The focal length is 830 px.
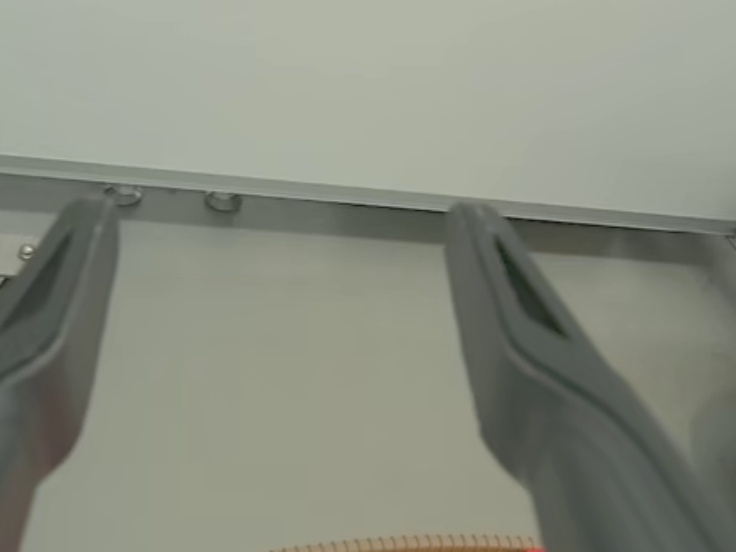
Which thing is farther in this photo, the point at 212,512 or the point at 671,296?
the point at 671,296

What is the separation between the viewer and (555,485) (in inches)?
3.12

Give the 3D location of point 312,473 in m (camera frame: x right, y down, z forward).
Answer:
(-0.043, 0.151, 0.647)

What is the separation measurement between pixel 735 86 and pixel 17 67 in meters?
0.66

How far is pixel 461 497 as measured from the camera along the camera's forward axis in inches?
26.32

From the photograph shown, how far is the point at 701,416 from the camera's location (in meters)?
0.81

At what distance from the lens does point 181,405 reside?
660 millimetres

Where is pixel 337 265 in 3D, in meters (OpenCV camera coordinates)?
(-0.030, -0.011, 0.830)

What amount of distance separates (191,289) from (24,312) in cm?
68.1

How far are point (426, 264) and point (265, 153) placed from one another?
0.710 ft

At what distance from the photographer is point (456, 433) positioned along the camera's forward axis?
2.335 feet

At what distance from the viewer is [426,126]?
2.507 ft

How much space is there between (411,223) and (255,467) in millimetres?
367

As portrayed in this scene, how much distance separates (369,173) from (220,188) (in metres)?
0.14

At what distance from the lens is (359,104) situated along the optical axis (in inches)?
28.80

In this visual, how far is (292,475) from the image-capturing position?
0.64m

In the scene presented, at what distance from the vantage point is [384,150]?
30.49 inches

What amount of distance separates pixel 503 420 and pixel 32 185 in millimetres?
791

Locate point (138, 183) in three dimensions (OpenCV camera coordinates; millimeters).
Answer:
(-215, -87, 746)
